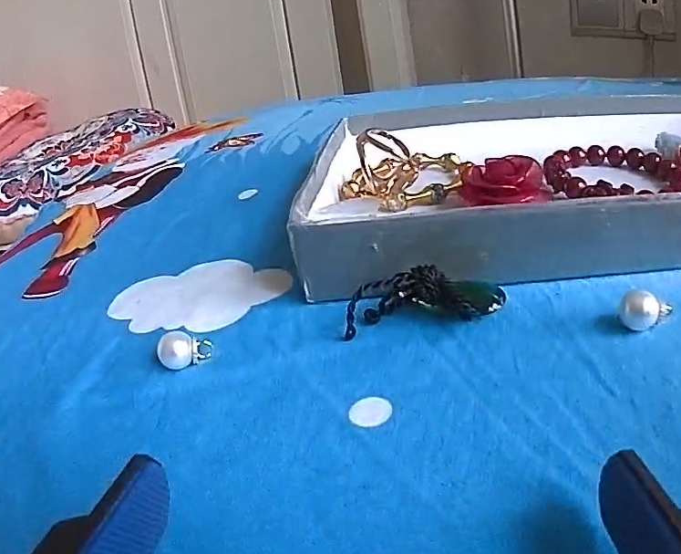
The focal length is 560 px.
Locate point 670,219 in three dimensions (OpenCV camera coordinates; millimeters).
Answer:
(123, -23, 184)

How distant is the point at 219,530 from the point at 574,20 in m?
0.908

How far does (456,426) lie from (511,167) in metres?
0.146

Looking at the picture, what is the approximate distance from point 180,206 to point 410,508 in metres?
0.283

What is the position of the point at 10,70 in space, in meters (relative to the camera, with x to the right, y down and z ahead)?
(-0.809, -0.507, 1.137)

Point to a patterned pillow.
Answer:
[59, 164]

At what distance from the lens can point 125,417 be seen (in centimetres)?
18.0

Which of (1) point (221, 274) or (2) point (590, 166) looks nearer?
(1) point (221, 274)

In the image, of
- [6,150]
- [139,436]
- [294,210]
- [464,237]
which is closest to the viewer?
[139,436]

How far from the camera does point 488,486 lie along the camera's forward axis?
129mm

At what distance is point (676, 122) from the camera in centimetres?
31.9

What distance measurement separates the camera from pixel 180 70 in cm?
100.7

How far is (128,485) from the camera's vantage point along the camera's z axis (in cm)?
10.1

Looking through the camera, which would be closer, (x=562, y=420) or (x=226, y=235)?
(x=562, y=420)

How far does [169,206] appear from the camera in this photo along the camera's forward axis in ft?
1.212

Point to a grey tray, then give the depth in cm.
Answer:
(606, 242), 19.3 cm

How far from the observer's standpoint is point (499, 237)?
0.647 feet

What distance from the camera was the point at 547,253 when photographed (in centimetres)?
19.8

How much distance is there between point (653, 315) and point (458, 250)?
73mm
